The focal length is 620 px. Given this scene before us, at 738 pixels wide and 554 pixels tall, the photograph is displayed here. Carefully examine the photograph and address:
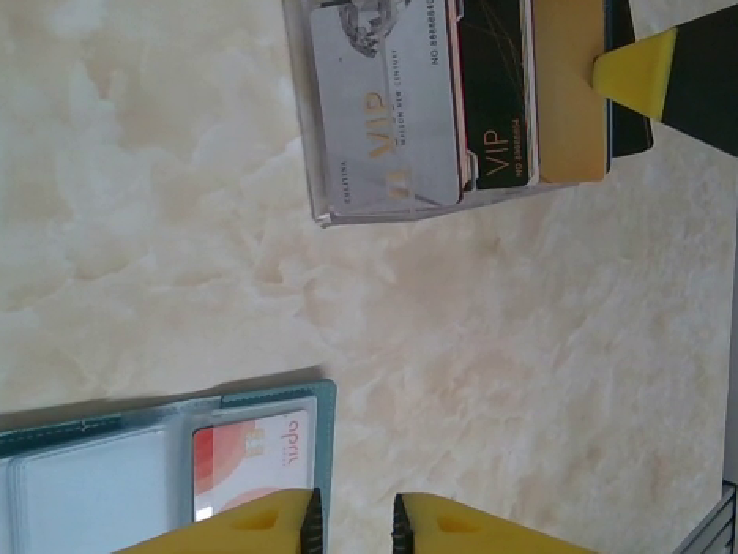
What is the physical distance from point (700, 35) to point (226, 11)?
181 millimetres

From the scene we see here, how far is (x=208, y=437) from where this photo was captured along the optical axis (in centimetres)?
24.7

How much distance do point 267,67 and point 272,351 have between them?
121mm

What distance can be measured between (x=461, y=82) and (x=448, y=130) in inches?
0.73

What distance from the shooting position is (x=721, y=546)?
27.63 inches

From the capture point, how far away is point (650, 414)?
0.54 m

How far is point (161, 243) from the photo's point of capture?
236 mm

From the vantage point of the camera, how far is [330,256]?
29.1 centimetres

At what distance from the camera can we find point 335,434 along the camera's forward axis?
0.993ft

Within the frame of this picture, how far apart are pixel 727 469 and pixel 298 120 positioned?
68.6 centimetres

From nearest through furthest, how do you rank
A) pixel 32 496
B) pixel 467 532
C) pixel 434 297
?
pixel 467 532
pixel 32 496
pixel 434 297

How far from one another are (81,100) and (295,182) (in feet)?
0.31

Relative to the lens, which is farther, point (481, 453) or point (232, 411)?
point (481, 453)

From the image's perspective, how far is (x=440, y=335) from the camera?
0.35 meters

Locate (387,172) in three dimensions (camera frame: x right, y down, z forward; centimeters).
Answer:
(0.8, -4.4, 26.6)

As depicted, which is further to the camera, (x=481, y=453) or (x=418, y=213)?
(x=481, y=453)

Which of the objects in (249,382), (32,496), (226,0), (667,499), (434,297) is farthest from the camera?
(667,499)

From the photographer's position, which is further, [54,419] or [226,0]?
[226,0]

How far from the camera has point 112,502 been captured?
220 mm

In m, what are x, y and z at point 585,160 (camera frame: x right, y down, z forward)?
(0.099, -0.053, 0.287)

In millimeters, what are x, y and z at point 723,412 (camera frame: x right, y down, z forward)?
(377, 145, 661)

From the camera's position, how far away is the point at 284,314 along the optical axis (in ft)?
0.91

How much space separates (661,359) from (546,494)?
0.605ft
